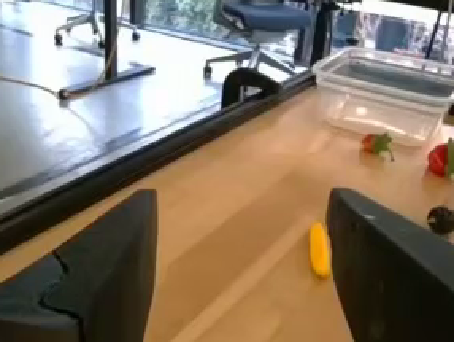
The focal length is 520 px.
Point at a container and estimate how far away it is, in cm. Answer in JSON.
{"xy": [389, 91], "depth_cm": 58.8}
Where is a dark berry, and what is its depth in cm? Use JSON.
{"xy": [442, 218], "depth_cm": 44.3}
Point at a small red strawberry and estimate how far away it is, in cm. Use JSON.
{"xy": [445, 159], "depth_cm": 54.3}
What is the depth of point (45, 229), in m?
0.40
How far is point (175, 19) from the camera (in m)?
4.20
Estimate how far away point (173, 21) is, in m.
4.22
